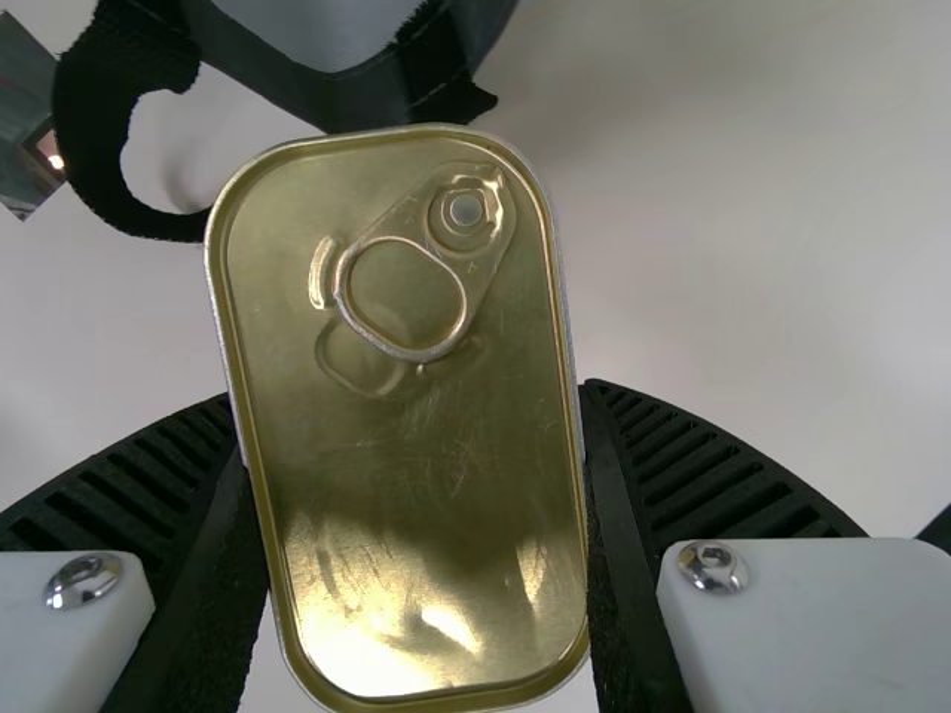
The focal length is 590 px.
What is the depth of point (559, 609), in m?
0.09
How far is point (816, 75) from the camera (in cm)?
26.0
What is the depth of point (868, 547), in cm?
6.4
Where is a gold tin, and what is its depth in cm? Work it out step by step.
Pixel: (384, 278)
Endpoints: (243, 448), (573, 398)
Size in pixels = sqrt((573 - 243)^2 + (448 - 398)^2) = 334 px
Actual size: about 5.2 cm
Depth = focal length * actual size / size in pixels = 590 * 5.2 / 334 = 9.2 cm
